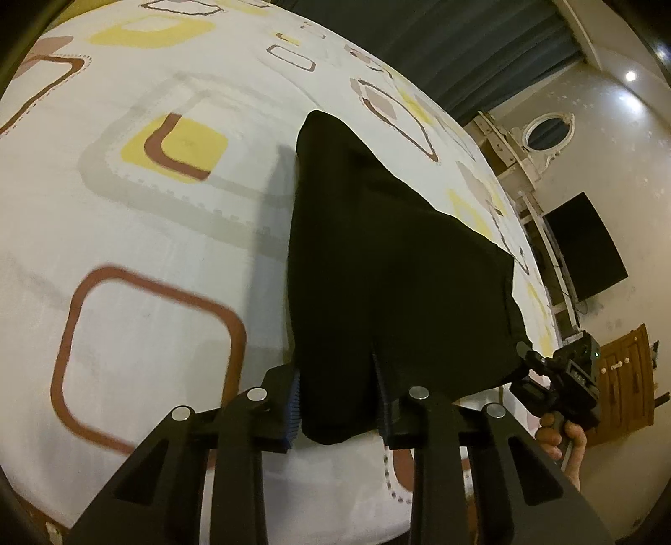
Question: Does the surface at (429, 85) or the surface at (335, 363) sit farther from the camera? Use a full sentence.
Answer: Of the surface at (429, 85) and the surface at (335, 363), the more distant from the viewpoint is the surface at (429, 85).

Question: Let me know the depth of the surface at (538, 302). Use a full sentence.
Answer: The z-distance from the camera to the surface at (538, 302) is 64.2cm.

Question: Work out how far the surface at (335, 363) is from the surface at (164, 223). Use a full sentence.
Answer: The direct distance between the surface at (335, 363) and the surface at (164, 223) works out to 13.3cm.

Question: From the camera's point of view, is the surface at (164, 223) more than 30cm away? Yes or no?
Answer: no

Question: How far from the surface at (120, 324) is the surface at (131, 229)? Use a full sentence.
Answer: Measured in 3D, the distance from the surface at (131, 229) to the surface at (120, 324) is 5.9cm.

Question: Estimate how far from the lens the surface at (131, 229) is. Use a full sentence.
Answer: The estimated depth of the surface at (131, 229) from the camera is 11.8cm.

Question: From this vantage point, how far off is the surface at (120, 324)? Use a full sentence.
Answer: The z-distance from the camera to the surface at (120, 324) is 9.8cm.

